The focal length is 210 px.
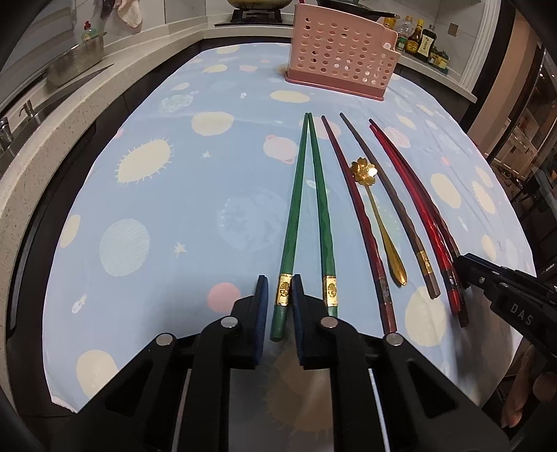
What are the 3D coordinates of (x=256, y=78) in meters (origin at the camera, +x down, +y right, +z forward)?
(-0.244, -0.038, 0.292)

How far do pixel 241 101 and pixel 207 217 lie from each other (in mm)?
182

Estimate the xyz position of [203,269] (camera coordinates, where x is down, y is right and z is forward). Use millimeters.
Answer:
(28, -47, 126)

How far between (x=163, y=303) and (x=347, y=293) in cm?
11.5

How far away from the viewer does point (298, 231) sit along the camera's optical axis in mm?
147

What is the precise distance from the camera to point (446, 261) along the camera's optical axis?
0.141m

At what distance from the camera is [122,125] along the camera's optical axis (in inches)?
8.20

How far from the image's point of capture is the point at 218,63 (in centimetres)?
33.2

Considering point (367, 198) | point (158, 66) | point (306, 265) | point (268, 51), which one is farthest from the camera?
point (268, 51)

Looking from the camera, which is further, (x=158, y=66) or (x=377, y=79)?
(x=158, y=66)

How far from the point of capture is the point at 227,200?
0.156m

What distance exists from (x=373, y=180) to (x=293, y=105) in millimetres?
146

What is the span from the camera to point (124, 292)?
4.35 inches

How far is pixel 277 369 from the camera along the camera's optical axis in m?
0.099

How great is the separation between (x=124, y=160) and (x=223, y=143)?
110mm

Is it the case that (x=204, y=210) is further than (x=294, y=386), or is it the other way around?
(x=204, y=210)

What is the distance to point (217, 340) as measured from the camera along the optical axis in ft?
0.217
